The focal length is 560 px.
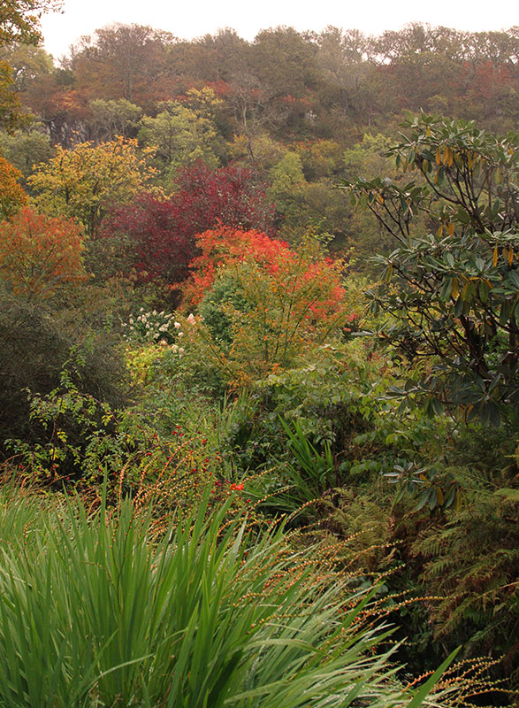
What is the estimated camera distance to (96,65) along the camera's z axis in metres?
40.3

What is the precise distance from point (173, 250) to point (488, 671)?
1341 cm

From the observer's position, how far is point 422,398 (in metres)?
3.15

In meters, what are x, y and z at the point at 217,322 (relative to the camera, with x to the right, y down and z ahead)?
(-0.77, -0.57, 10.06)

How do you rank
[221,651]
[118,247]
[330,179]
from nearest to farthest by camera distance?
[221,651] → [118,247] → [330,179]

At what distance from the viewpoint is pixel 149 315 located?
40.7 feet

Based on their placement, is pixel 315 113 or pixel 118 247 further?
pixel 315 113

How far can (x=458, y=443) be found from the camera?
10.9 ft

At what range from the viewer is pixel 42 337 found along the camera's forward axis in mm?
5570

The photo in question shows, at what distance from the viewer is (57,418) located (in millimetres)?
5125

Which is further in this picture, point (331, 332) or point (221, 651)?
point (331, 332)

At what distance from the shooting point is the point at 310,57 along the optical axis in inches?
1612

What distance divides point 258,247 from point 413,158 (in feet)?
26.3

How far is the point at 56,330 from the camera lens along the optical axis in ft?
18.6

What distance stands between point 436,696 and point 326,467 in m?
2.68

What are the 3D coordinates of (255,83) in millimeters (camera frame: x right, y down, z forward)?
(-298, -18210, 37562)

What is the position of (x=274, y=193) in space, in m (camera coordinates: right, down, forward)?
(0.72, -7.69, 26.69)

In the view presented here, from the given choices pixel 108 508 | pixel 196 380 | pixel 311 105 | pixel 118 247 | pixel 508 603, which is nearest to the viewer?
pixel 508 603

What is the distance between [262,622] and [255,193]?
668 inches

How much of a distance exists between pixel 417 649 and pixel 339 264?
5.43 metres

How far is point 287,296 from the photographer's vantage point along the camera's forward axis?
6691 millimetres

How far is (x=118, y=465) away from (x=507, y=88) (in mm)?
37319

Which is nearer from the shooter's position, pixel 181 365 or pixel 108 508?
pixel 108 508
